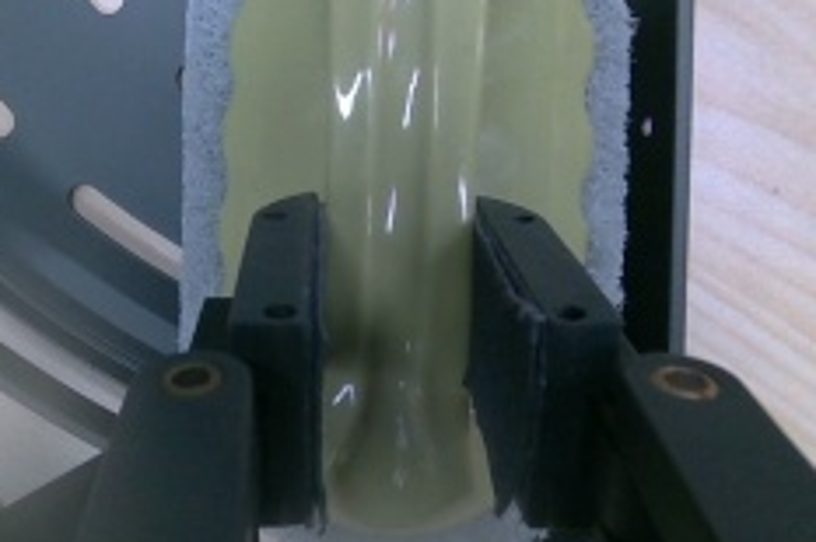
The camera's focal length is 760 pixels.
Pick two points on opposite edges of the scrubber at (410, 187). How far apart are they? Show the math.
Real size ≈ 7.4 cm
Edges: (187, 187), (621, 187)
Size in the image = 621 - 187 = 434 px
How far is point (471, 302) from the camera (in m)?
0.096
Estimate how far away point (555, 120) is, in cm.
11.1
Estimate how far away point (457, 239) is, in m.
0.095
